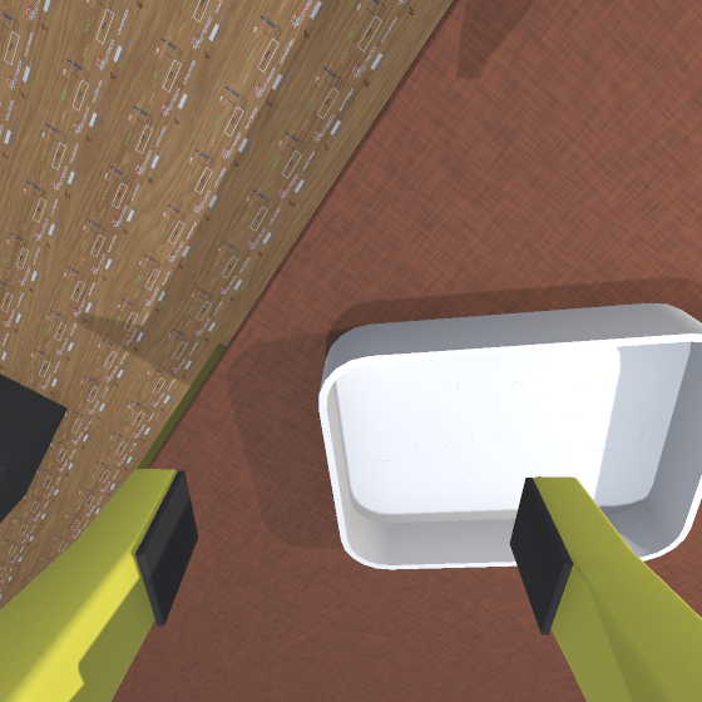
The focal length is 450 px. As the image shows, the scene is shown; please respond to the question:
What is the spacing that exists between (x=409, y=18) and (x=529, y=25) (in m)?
0.887

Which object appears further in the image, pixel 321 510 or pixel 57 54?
pixel 57 54

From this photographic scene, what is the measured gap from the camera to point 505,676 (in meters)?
0.455

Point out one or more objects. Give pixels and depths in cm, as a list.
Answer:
- tray (509,423): 30.4 cm

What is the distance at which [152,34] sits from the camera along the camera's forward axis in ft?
3.119

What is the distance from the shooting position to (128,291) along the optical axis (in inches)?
48.45

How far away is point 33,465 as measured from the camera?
145.7 centimetres

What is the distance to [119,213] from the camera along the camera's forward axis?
3.713 ft

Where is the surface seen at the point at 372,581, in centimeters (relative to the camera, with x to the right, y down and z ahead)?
(1.9, 19.9, 39.4)

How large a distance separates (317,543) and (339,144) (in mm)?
911

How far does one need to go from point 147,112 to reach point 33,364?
32.58 inches

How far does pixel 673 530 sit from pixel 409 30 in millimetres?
999

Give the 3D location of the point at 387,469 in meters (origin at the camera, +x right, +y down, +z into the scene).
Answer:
(0.027, 0.086, 0.329)

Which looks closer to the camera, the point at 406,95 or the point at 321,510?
the point at 406,95

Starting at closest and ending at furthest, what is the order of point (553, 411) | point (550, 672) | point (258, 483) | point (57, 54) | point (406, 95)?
point (406, 95) → point (553, 411) → point (258, 483) → point (550, 672) → point (57, 54)

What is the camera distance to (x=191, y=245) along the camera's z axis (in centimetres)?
116.1

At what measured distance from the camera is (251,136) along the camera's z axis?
1034 millimetres

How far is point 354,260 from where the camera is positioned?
10.21 inches
